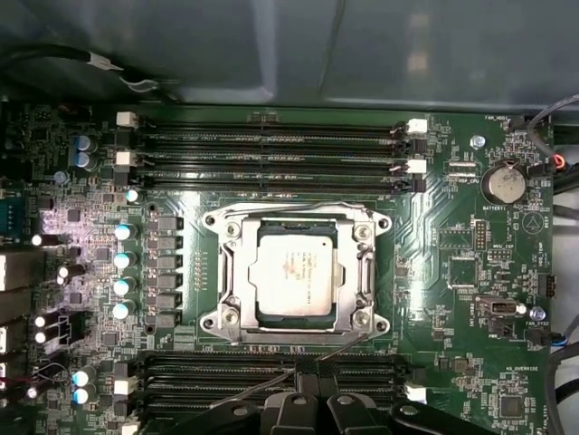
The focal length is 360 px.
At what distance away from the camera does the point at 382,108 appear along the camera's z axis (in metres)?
0.194

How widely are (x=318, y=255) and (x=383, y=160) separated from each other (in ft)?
0.203

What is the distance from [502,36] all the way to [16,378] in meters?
0.269

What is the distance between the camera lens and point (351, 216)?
0.194 meters

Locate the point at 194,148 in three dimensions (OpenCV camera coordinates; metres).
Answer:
(-0.051, -0.040, 0.194)

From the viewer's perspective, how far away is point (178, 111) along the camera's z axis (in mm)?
194

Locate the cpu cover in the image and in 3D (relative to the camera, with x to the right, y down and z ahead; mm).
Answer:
(238,272), at (-26, 26, 189)

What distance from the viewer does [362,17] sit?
11.5cm

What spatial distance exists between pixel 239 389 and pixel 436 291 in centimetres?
11.9

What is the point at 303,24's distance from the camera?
119 mm

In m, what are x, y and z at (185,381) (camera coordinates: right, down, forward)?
(-0.055, 0.085, 0.190)

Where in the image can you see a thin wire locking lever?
(298, 207)

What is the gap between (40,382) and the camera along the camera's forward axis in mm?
186

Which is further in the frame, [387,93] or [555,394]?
[555,394]

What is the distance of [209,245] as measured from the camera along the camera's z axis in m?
0.195

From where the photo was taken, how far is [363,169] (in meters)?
0.193

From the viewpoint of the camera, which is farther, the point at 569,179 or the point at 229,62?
the point at 569,179

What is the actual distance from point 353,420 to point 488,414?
0.501ft

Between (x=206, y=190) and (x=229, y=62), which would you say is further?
(x=206, y=190)
